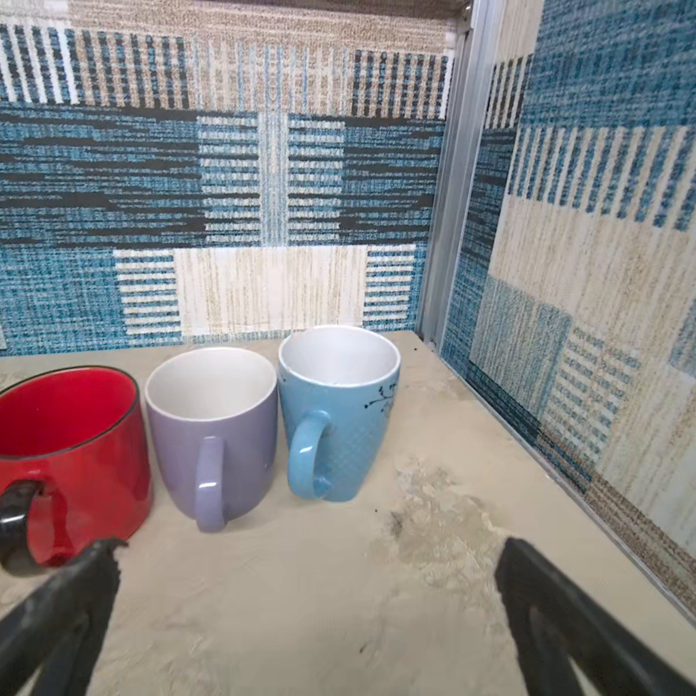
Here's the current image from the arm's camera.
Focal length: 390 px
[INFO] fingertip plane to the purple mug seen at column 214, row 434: 11.7 centimetres
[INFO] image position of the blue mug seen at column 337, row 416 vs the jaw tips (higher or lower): higher
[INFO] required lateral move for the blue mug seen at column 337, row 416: right
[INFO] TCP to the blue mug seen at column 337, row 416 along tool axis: 12.7 centimetres
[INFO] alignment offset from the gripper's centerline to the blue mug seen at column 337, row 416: 1.9 centimetres to the right, 5.3 centimetres down
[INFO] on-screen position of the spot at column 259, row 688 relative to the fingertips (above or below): below
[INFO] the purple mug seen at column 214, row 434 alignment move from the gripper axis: 5.2 centimetres to the left, 5.7 centimetres down
